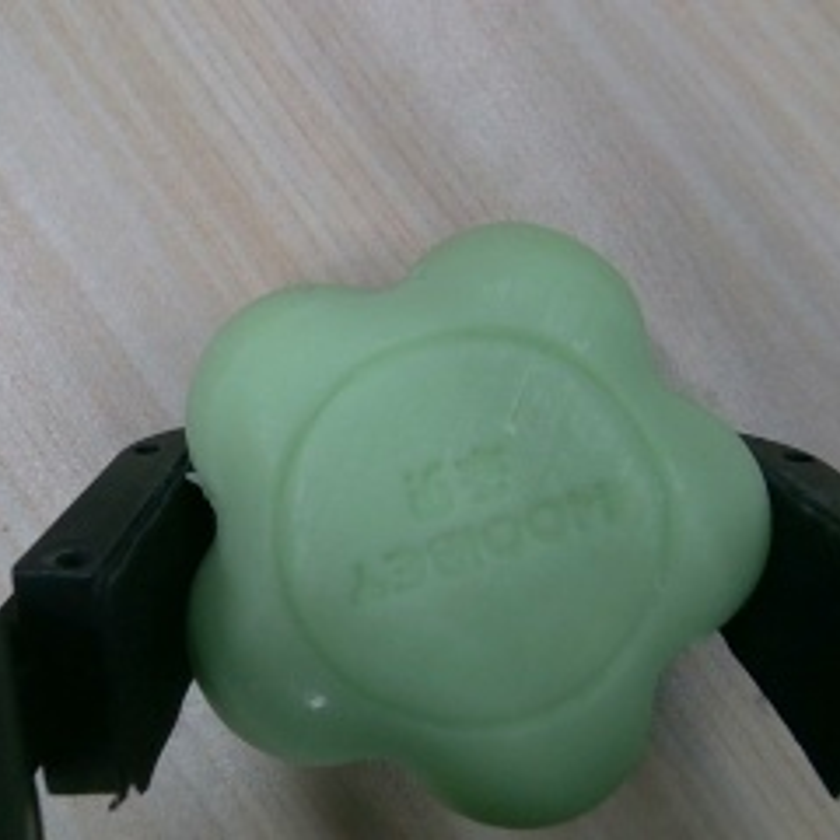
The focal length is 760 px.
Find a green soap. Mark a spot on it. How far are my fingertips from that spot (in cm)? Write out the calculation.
Where the fingertips would meet: at (443, 463), depth ≈ 11.2 cm
Green soap: at (491, 505), depth ≈ 6.5 cm
Forward = object depth - fingertip depth = 6.5 - 11.2 = -4.7 cm
Right of the fingertips ≈ 0.0 cm
Down from the fingertips ≈ 0.1 cm
Total distance = sqrt(forward^2 + right^2 + down^2) = sqrt((-4.7)^2 + 0.0^2 + 0.1^2) = 4.7 cm
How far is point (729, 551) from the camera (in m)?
0.071
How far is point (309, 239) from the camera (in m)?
0.111
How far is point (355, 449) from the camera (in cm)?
6.6
